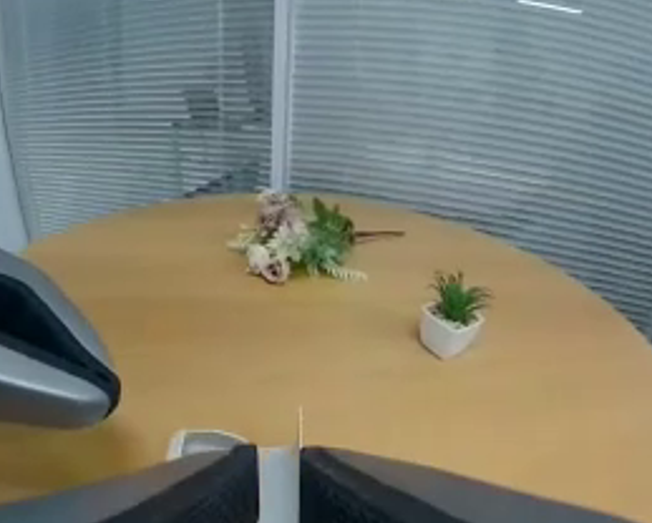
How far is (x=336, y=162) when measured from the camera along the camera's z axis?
95.1cm

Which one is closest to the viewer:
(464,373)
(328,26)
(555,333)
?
(464,373)

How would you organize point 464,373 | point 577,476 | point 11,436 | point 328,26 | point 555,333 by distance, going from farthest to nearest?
point 328,26 > point 555,333 > point 464,373 > point 577,476 > point 11,436

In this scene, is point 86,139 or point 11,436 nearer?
point 11,436

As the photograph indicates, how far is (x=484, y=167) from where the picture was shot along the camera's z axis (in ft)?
2.866

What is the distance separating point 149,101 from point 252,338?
91.3 cm

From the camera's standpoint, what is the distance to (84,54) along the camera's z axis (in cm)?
95.7

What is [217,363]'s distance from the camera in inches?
14.81

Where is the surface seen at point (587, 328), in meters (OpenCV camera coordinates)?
(0.388, 0.098, 0.510)

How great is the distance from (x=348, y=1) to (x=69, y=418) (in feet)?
3.127

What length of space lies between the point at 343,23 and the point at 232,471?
3.120ft

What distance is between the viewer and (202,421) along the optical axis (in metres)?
0.308

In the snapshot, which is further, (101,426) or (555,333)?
(555,333)

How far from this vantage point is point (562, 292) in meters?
0.602

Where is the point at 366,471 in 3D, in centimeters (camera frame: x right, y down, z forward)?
(1.1, 5.3, 9.0)

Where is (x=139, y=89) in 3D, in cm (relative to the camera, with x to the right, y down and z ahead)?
(-54.3, -51.8, 97.9)

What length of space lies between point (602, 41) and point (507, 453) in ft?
2.924

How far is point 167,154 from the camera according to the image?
3.441 ft

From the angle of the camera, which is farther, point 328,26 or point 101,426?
point 328,26

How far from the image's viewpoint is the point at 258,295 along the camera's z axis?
501 millimetres

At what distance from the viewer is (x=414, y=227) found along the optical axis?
2.612ft

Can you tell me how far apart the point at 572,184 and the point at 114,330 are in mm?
986

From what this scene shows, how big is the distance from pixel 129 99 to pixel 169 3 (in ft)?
1.020
